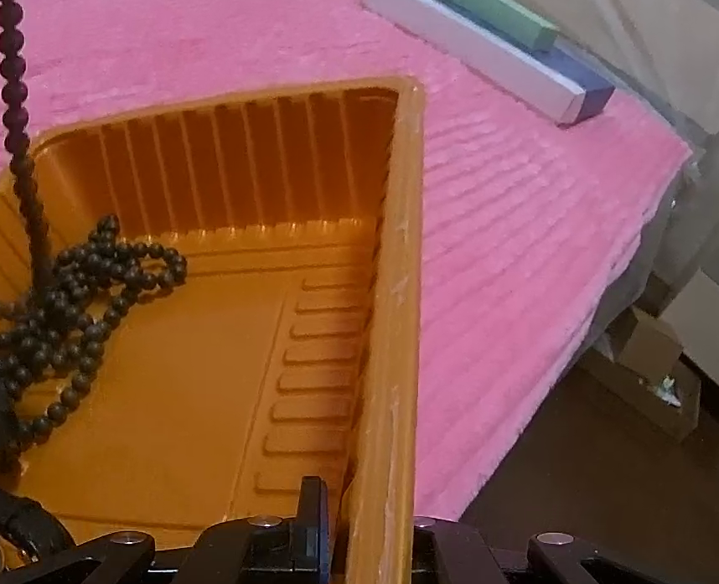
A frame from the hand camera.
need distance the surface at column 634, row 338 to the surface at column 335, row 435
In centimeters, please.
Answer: 126.4
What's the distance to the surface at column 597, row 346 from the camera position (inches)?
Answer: 51.6
